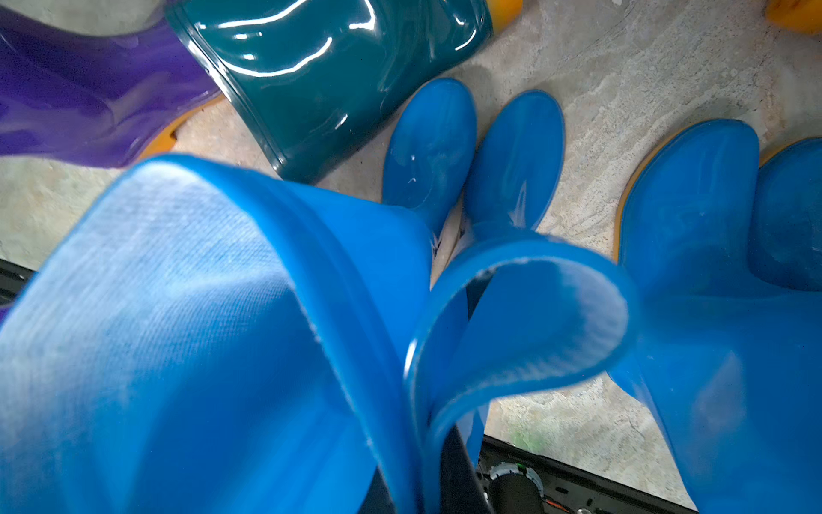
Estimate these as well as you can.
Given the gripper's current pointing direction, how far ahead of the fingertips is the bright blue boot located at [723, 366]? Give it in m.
~0.068 meters
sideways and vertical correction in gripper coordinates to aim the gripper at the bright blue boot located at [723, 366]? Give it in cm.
right by 18.6 centimeters, then down by 4.9 centimeters
